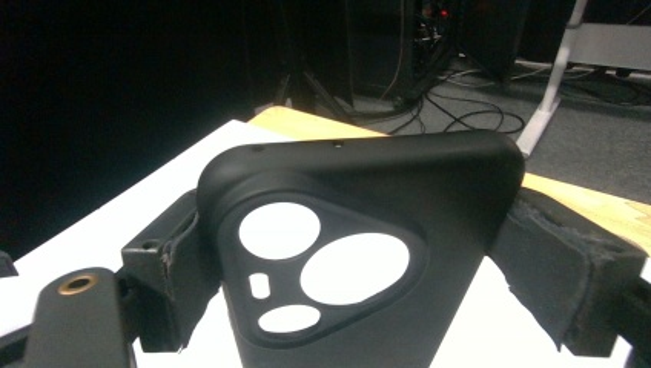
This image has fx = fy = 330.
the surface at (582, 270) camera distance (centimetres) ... 6.4
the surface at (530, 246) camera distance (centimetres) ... 7.8
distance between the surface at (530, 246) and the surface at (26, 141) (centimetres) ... 116.0
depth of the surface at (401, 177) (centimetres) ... 7.6
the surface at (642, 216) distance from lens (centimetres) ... 34.5
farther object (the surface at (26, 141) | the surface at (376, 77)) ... surface at (376, 77)
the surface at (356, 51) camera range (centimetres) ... 152.1
